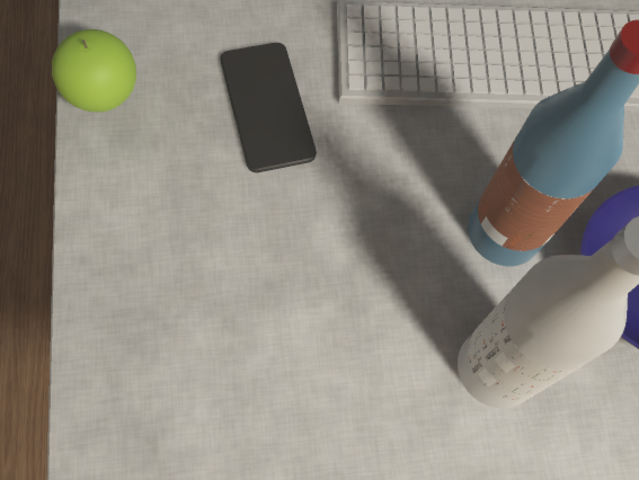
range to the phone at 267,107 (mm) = 776
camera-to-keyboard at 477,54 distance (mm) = 809
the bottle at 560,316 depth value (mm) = 486
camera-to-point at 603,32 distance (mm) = 832
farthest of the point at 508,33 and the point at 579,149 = point at 508,33
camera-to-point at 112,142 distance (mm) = 757
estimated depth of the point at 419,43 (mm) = 810
